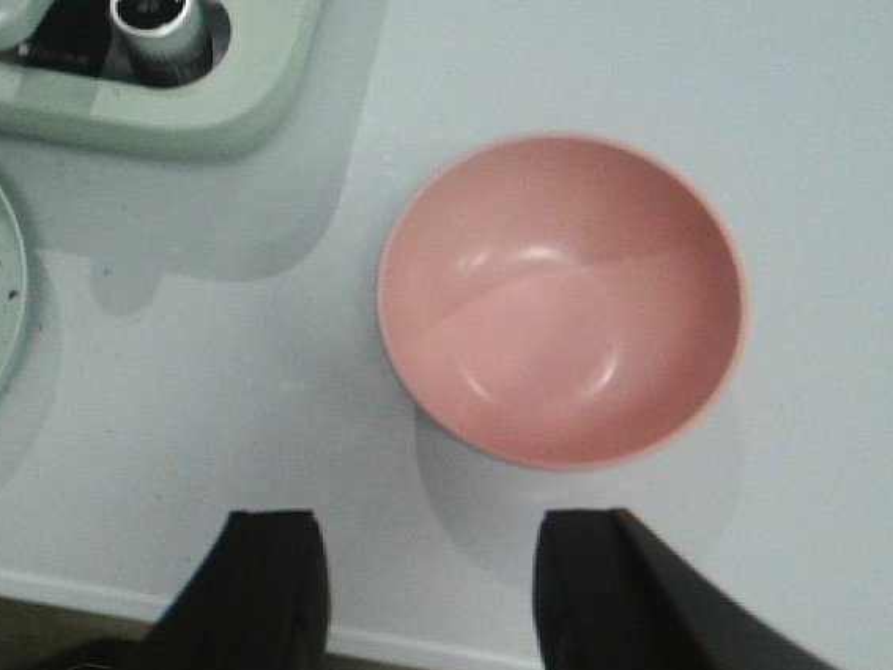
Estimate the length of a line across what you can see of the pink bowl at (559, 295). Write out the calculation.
True span ~ 13.1 cm
Opposite edges: (436, 177), (684, 425)
Span in the image = sqrt((684 - 436)**2 + (425 - 177)**2) = 351 px
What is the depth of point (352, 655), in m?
0.309
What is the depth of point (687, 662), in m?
0.077
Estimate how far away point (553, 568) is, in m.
0.098
